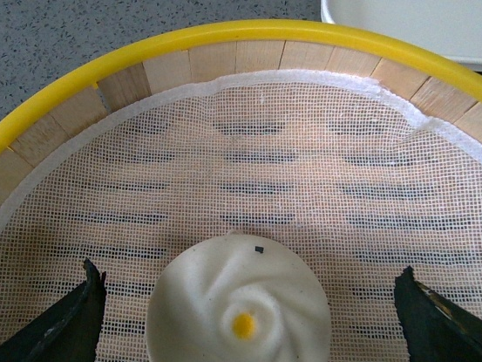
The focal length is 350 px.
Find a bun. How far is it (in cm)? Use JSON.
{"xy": [238, 335], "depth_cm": 8.8}
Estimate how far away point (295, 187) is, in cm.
13.7
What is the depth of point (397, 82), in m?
0.124
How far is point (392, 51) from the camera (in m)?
0.118
